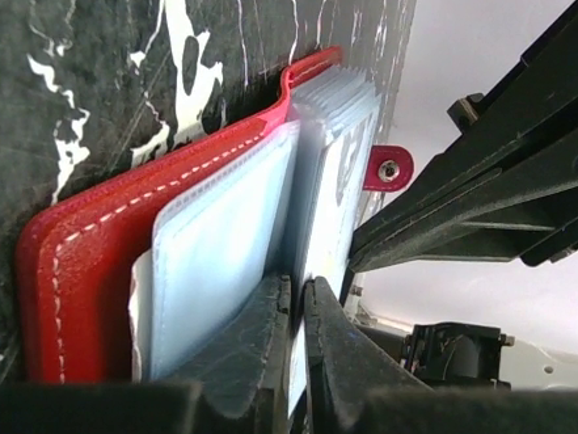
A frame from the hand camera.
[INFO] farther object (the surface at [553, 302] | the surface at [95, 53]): the surface at [553, 302]
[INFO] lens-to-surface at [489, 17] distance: 55.7 cm
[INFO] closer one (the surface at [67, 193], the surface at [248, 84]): the surface at [67, 193]
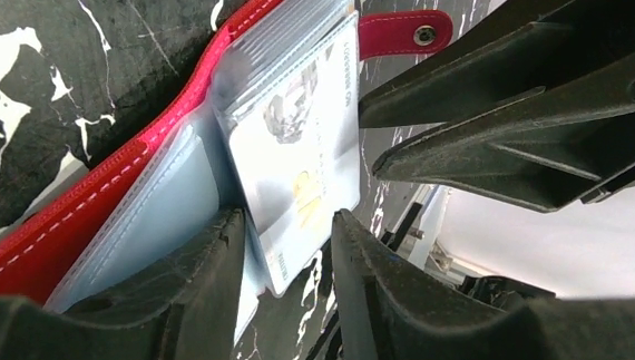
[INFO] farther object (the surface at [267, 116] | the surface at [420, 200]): the surface at [420, 200]
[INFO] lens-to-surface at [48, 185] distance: 9.6 cm
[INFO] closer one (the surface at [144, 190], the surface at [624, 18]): the surface at [144, 190]
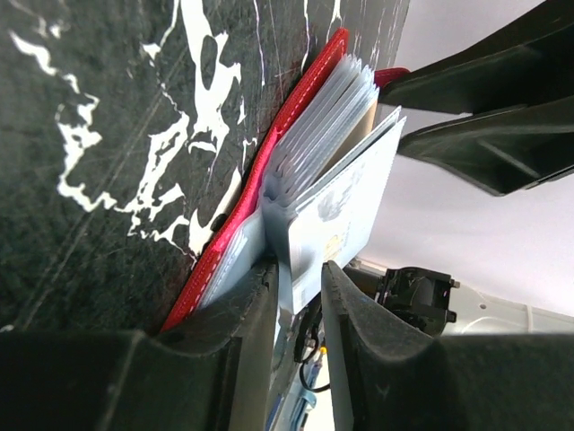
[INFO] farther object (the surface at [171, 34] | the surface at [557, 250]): the surface at [557, 250]
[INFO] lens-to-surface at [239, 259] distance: 11.2 cm
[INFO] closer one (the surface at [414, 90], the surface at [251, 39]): the surface at [251, 39]
